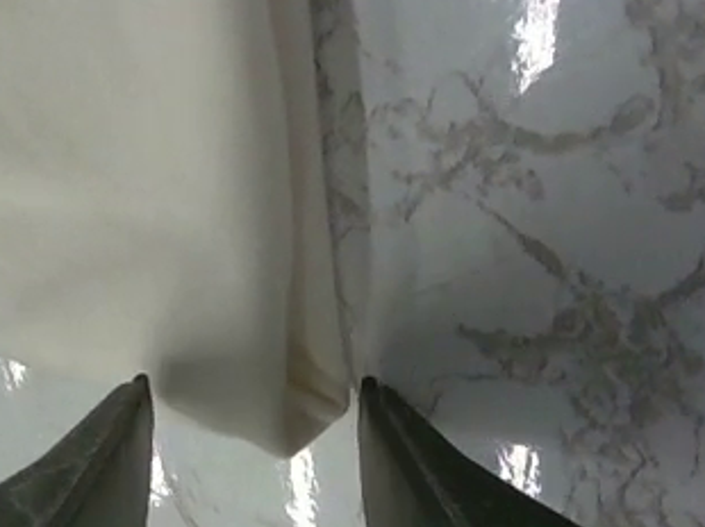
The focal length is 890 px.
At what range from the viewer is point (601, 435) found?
0.130m

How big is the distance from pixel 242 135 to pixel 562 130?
0.046 metres

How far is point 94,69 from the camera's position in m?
0.147

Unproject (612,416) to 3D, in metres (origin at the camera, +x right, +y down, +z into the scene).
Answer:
(0.036, 0.022, 0.128)

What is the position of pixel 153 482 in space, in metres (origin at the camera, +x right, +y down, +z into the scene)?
(-0.046, 0.051, 0.202)

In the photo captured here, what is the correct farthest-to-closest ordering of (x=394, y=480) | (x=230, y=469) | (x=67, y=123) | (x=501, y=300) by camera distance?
(x=230, y=469)
(x=67, y=123)
(x=501, y=300)
(x=394, y=480)

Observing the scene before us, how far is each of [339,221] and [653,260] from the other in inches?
1.85

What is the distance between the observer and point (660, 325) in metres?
0.118

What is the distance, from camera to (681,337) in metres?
0.118

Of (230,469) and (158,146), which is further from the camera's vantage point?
(230,469)

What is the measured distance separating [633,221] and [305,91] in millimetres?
49

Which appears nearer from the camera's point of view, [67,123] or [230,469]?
[67,123]

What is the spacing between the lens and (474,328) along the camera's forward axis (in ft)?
0.441

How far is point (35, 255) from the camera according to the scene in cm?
18.5

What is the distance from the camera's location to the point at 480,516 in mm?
90

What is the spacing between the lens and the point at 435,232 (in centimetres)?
13.1

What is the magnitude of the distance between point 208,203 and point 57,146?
0.040 metres

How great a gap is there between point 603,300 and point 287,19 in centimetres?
5.8

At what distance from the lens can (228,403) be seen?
0.164 meters

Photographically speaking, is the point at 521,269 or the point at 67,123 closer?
the point at 521,269

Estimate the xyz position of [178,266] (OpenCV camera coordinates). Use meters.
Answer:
(-0.031, 0.001, 0.155)

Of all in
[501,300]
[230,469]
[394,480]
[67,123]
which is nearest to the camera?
[394,480]

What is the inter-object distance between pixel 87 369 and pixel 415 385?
82mm
